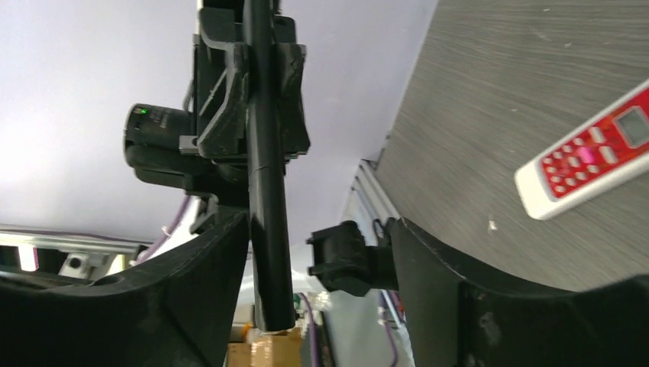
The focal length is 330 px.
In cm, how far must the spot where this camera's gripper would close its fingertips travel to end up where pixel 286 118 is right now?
5.6

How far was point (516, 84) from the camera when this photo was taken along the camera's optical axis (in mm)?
355

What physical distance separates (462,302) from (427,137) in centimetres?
46.6

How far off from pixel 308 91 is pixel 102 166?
0.434 metres

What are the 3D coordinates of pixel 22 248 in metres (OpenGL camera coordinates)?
(-0.622, -0.132, -0.671)

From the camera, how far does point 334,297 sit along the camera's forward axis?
78.7 cm

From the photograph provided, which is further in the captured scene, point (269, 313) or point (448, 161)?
point (448, 161)

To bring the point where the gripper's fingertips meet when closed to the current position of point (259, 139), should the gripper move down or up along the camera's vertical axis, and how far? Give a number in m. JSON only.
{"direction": "up", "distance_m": 0.035}

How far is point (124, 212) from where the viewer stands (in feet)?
2.318

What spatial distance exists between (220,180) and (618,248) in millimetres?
326

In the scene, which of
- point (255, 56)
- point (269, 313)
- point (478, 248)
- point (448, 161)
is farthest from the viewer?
point (448, 161)

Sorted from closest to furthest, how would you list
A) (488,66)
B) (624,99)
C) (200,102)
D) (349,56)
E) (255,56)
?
(255,56), (200,102), (624,99), (488,66), (349,56)

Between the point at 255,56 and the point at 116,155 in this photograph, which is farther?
the point at 116,155

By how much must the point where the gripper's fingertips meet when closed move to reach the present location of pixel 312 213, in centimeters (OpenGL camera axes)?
(-3.0, -5.2, -63.6)

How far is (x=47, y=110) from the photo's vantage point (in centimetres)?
58.7

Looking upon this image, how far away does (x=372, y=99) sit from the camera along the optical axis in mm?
666

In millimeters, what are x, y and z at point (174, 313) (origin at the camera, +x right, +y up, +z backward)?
(-35, -30, -75)

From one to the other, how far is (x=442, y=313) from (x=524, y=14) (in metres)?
0.400

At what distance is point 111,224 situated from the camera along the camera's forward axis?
71.5 centimetres

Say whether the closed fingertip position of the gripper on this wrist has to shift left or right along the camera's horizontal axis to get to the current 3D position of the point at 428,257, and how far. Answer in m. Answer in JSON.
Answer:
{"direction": "right", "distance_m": 0.032}

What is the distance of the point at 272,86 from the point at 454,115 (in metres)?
0.373

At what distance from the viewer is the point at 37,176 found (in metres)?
0.639

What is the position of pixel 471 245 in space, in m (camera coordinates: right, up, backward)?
(0.170, -0.072, -0.386)

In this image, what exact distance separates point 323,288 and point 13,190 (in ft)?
2.151

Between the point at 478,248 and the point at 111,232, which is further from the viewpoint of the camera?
the point at 111,232

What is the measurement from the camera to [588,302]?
0.137 feet

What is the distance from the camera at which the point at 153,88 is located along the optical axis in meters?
0.596
